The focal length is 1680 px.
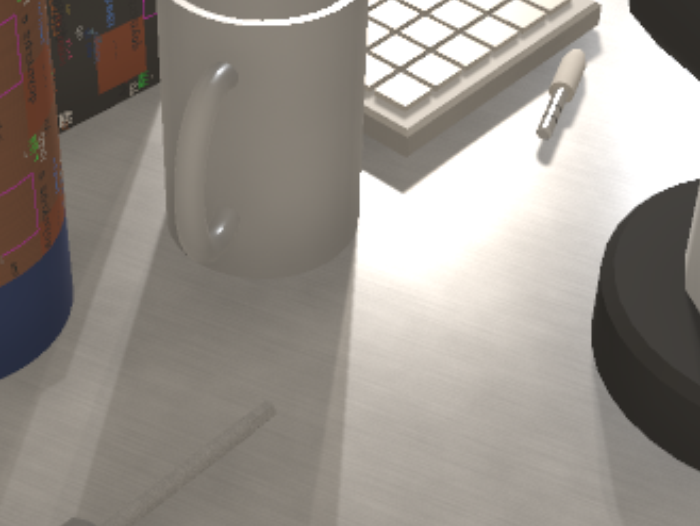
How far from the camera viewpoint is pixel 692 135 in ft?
2.214

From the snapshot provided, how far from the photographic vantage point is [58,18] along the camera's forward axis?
628 mm

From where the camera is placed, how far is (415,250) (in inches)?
24.34

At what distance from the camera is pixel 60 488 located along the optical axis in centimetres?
53.1

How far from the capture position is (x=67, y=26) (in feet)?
2.080

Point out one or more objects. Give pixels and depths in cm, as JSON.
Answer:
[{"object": "plug", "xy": [562, 90], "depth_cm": 68.1}]
